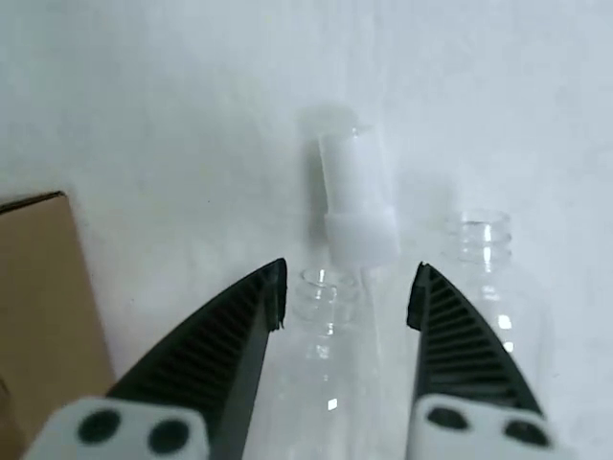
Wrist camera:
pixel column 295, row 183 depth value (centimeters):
15.5
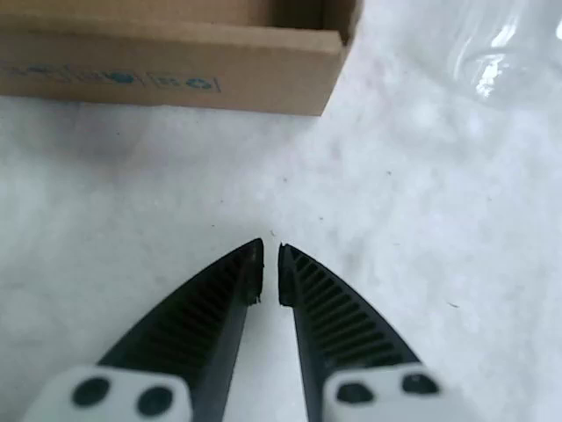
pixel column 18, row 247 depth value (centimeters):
14.6
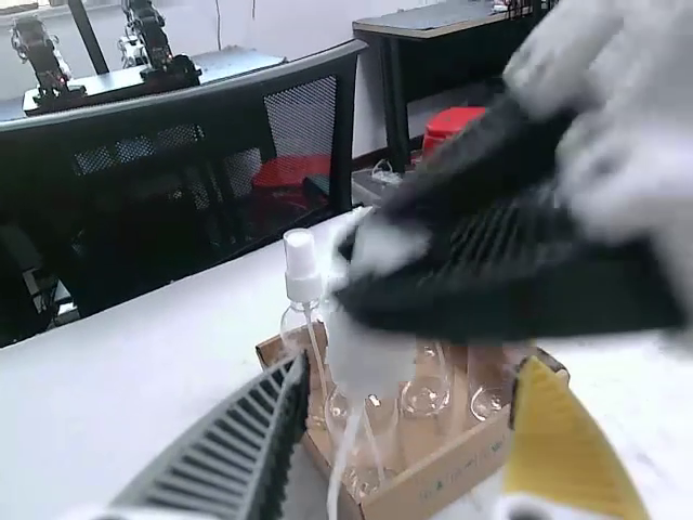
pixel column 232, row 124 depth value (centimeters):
62.6
